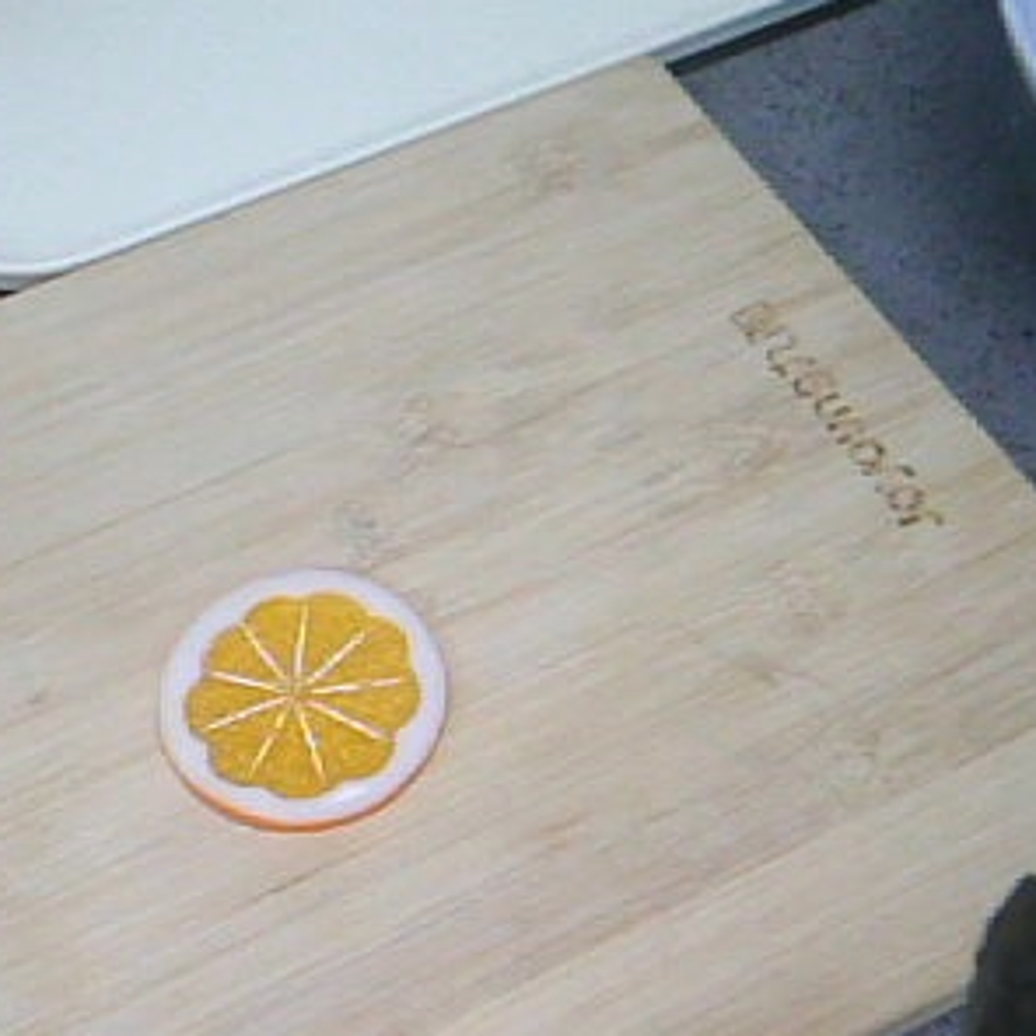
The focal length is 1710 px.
> Pushing the orange @ (302,705) leftward: does that bring it nearer the image centre?
A) yes
B) no
B
> If the robot turned its wrist camera as little as possible so that the orange @ (302,705) ended up dead centre, would it turn left or right?
A) right
B) left
B
